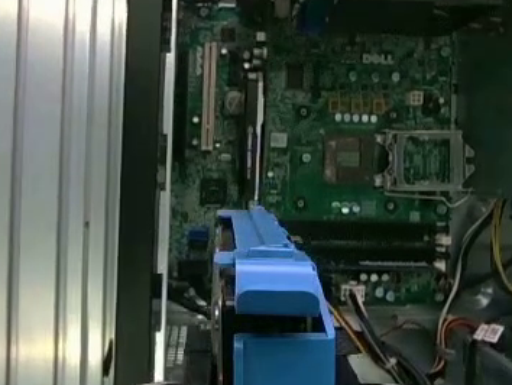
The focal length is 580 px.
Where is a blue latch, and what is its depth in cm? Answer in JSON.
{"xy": [282, 368], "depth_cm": 11.8}
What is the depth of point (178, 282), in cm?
44.3
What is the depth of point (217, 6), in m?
0.47
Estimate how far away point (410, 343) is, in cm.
47.2
